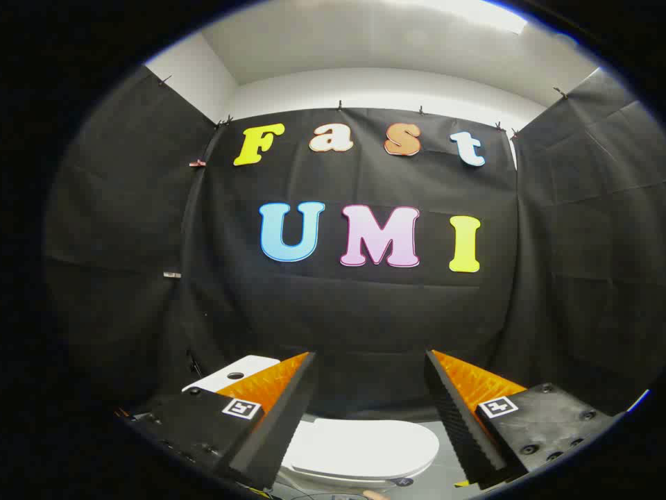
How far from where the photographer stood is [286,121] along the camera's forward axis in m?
1.303

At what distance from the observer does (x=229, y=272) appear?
1056 mm

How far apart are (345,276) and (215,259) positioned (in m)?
0.689

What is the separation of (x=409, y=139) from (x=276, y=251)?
1.061 meters

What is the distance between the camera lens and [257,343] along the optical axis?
0.982 m

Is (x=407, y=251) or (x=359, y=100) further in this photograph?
(x=359, y=100)

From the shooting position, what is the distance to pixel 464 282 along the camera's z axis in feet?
3.021

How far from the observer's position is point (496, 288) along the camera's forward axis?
90.1 centimetres

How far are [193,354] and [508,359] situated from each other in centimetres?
172.8

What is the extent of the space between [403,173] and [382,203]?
0.809ft

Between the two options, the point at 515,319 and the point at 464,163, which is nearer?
the point at 515,319

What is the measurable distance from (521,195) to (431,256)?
0.791 metres

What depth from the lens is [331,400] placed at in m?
0.881

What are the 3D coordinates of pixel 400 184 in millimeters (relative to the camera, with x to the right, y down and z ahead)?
(334, -390, 1085)

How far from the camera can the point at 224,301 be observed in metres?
1.042

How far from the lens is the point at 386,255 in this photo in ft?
3.259

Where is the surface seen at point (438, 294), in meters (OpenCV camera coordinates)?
(0.469, 0.227, 0.922)

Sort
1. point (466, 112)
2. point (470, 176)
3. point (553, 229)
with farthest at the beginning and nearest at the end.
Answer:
point (466, 112), point (470, 176), point (553, 229)

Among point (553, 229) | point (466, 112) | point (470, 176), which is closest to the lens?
point (553, 229)

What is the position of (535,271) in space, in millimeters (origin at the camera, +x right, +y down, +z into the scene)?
(989, 111, 794)

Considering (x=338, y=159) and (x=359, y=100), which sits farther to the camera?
(x=359, y=100)

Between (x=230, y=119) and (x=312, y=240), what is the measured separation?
147.7 cm

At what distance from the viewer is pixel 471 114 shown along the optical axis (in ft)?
4.071
